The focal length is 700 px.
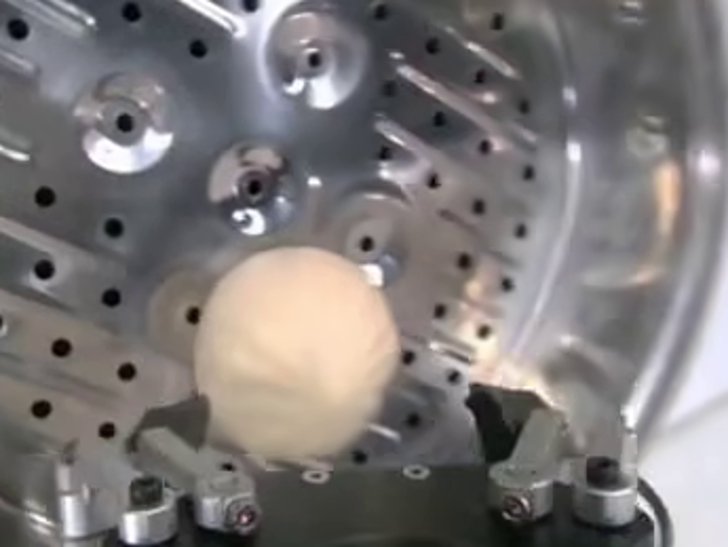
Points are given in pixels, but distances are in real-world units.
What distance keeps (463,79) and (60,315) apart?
17.6cm

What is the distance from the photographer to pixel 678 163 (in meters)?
0.254

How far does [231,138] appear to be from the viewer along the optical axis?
0.805ft

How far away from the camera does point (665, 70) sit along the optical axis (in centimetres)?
24.8

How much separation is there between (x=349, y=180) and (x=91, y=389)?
0.400ft

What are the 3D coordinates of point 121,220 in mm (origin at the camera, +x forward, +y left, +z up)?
(235, 85, 18)

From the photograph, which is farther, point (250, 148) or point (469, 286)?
point (469, 286)

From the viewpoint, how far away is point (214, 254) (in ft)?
0.822

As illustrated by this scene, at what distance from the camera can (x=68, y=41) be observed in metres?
0.217

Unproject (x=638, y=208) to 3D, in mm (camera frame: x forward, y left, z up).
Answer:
(272, -103, 25)

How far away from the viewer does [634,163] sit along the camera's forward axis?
0.894ft

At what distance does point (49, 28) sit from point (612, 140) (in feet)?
0.690

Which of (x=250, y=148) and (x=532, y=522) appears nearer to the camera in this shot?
(x=532, y=522)

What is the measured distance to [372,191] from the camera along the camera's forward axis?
27.0 cm

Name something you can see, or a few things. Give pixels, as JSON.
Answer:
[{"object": "bun", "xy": [300, 357]}]

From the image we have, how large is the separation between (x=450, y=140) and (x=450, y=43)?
0.038 metres

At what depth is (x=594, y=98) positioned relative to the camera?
27.8cm

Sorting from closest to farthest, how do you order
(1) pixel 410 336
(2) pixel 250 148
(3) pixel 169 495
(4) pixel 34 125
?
1. (3) pixel 169 495
2. (4) pixel 34 125
3. (2) pixel 250 148
4. (1) pixel 410 336
